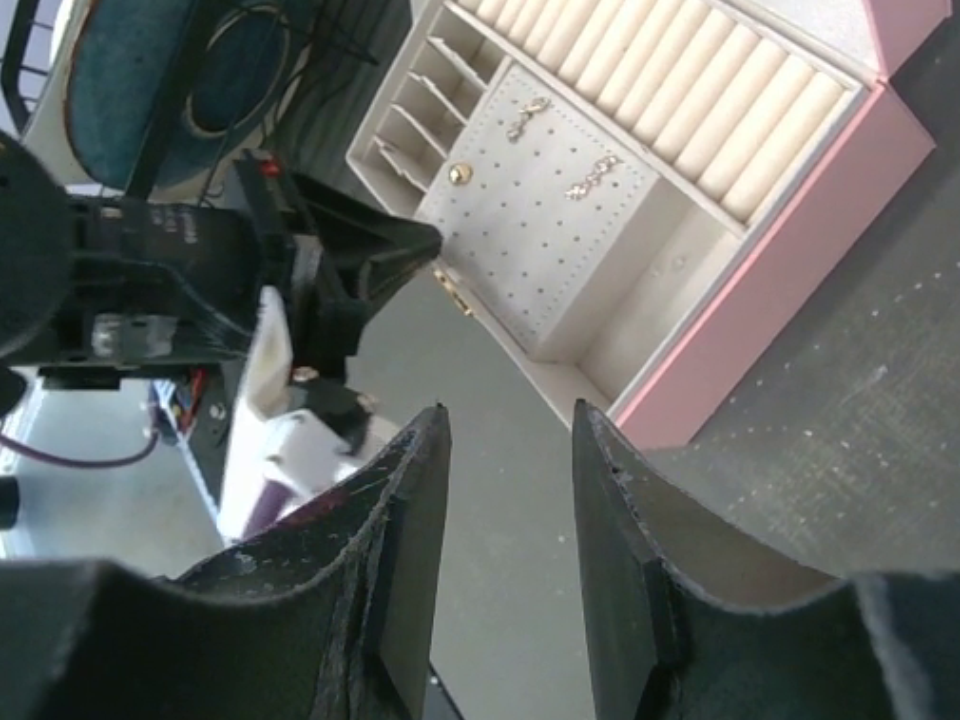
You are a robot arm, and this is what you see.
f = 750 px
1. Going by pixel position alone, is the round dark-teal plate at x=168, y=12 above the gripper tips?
yes
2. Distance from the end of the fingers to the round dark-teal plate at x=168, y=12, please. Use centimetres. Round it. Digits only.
35
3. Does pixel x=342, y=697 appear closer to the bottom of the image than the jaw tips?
yes
